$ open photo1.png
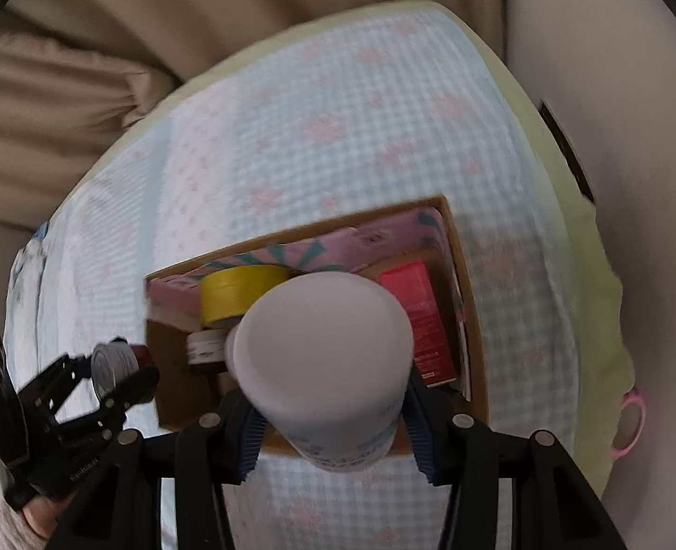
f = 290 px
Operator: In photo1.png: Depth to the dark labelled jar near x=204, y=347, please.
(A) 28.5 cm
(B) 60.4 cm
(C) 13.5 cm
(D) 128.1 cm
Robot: (A) 28.5 cm
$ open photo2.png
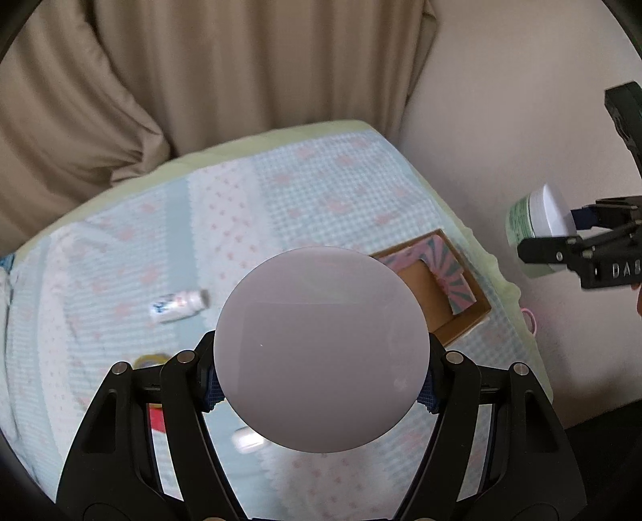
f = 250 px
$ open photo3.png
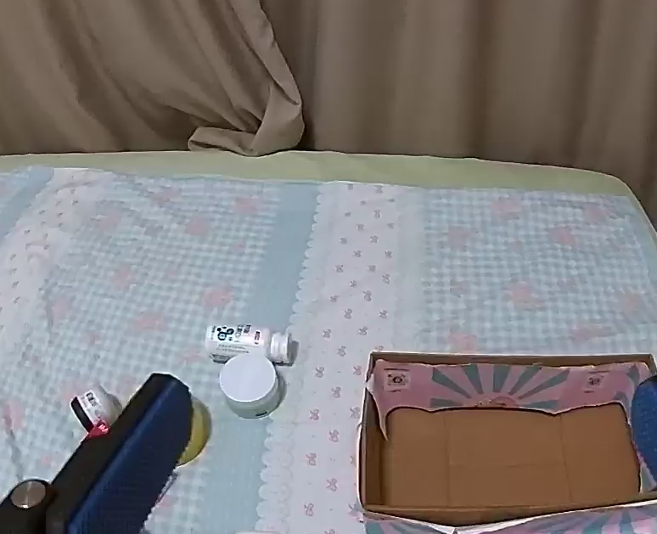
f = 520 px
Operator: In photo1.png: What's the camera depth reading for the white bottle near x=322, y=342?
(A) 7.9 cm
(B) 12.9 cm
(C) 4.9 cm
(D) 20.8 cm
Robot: (A) 7.9 cm
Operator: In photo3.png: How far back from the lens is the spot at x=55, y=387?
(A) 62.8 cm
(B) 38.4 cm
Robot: (A) 62.8 cm
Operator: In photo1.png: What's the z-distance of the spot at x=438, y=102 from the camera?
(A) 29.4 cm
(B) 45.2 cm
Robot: (A) 29.4 cm
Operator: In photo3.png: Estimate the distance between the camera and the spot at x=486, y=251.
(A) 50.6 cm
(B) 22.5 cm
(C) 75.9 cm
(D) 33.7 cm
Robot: (C) 75.9 cm
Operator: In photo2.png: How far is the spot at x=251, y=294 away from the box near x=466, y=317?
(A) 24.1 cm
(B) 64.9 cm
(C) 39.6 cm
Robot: (C) 39.6 cm
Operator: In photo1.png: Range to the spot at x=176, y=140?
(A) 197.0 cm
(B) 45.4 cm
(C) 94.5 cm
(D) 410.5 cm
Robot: (B) 45.4 cm
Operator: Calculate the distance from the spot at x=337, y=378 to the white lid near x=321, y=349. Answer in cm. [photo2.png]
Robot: 1.1 cm.
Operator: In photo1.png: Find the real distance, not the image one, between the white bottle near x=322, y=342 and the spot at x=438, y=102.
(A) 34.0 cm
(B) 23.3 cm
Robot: (A) 34.0 cm
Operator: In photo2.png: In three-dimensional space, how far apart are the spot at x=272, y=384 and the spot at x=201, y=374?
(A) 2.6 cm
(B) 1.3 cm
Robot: (A) 2.6 cm
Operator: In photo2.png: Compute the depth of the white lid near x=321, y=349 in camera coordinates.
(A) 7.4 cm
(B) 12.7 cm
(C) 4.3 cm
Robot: (A) 7.4 cm
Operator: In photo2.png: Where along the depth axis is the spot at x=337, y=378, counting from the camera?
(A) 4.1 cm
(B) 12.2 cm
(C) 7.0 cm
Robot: (C) 7.0 cm
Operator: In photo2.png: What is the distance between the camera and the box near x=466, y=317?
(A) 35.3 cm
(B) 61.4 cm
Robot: (A) 35.3 cm
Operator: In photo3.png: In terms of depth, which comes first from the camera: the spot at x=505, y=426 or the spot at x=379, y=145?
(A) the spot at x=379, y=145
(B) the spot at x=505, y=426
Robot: (B) the spot at x=505, y=426
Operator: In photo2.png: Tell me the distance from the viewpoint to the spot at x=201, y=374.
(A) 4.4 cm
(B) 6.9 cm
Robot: (B) 6.9 cm
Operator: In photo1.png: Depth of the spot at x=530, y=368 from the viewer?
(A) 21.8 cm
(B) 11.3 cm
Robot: (A) 21.8 cm
